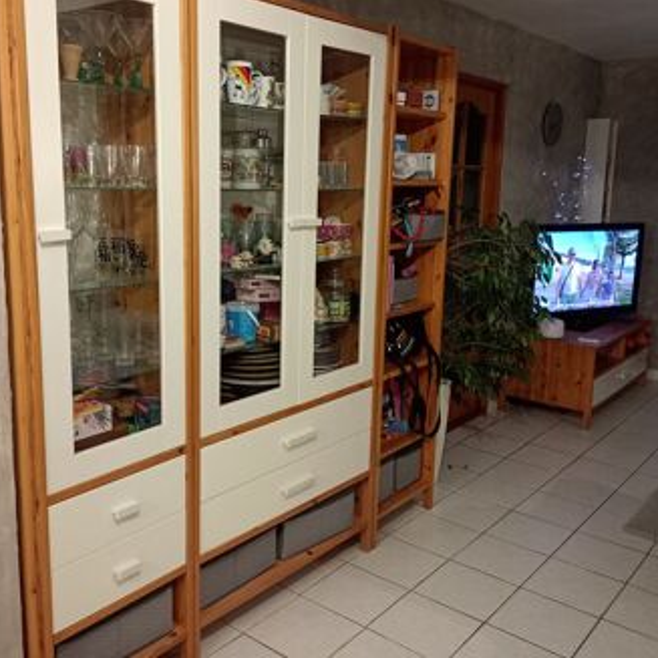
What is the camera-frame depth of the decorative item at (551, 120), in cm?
518.0
